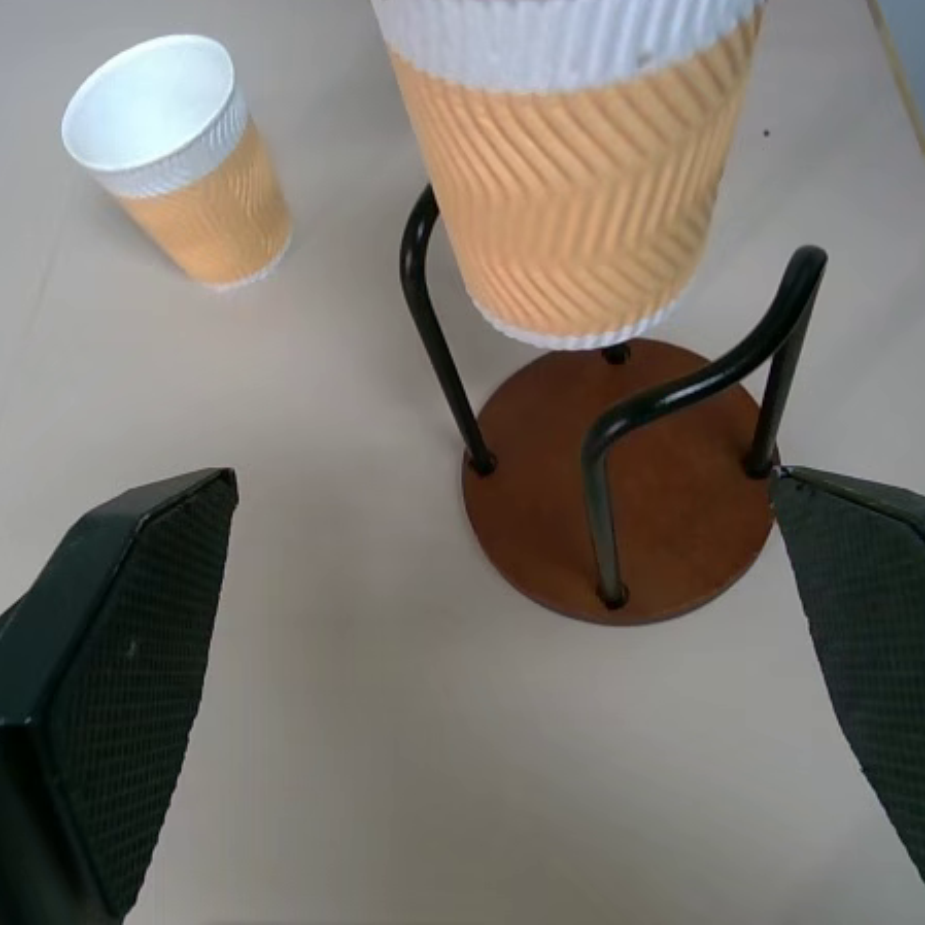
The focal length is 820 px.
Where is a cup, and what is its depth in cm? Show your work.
Pixel: (157, 122)
Endpoints: (126, 49), (220, 287)
Apparent span = sqrt((220 - 126)^2 + (287 - 49)^2) = 256 px
Real span: about 10.2 cm
Distance from the camera = focal length * real span / apparent span = 820 * 10.2 / 256 = 32.7 cm
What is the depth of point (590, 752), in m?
0.241
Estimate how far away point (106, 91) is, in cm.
32.6
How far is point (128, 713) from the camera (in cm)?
7.0
